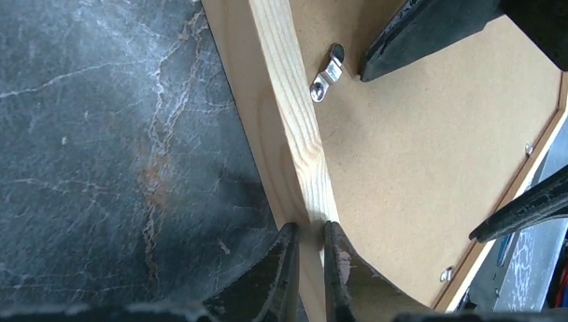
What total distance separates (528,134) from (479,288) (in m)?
0.158

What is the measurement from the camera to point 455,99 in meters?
0.236

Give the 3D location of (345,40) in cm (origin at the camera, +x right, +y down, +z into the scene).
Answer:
(2.4, -4.6, 15.7)

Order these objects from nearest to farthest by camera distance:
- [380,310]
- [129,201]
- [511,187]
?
[380,310], [129,201], [511,187]

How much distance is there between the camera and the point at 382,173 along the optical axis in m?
0.192

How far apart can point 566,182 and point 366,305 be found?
0.075m

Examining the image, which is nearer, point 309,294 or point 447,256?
point 309,294

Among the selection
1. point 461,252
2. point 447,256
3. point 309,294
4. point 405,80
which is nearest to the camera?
point 309,294

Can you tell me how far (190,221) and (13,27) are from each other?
0.217 feet

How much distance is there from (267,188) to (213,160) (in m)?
0.025

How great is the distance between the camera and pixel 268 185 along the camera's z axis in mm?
145

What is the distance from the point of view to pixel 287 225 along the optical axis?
0.136m

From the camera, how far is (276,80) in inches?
4.59

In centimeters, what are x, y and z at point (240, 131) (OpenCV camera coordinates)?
(-1.4, -1.0, 13.6)

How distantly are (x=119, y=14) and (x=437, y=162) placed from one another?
0.620ft

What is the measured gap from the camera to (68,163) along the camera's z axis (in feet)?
0.329

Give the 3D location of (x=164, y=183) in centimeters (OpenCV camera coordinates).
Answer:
(-3.4, 0.7, 11.9)

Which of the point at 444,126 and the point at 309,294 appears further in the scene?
the point at 444,126

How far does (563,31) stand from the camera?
6.00 inches

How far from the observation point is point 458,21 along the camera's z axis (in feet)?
0.517

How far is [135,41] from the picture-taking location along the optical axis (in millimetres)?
107

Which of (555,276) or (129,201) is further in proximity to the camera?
(555,276)

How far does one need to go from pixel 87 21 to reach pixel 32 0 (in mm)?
11
